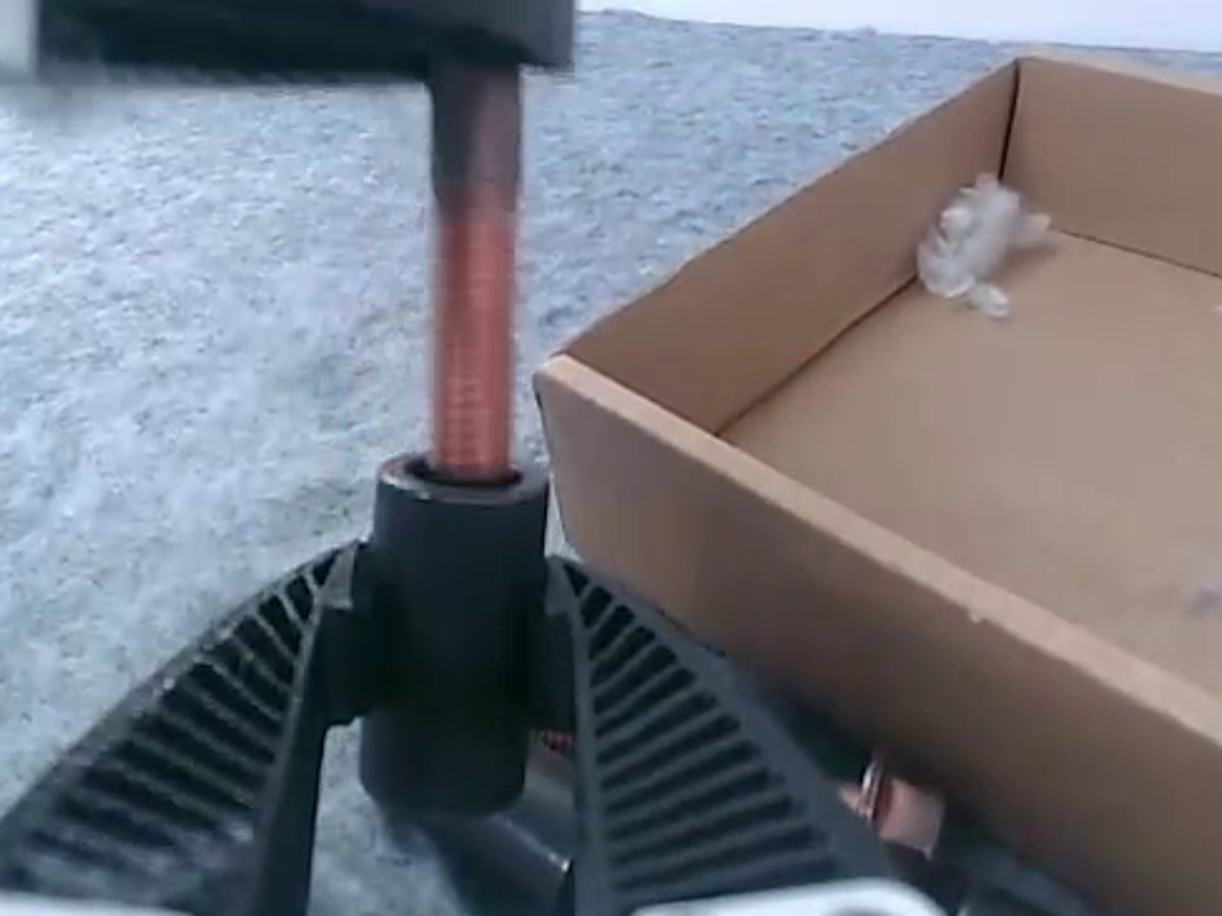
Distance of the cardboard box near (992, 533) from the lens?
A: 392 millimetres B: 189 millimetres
B
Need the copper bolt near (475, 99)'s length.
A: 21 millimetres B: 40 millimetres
B
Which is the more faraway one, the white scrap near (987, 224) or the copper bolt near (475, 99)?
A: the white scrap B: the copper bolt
A
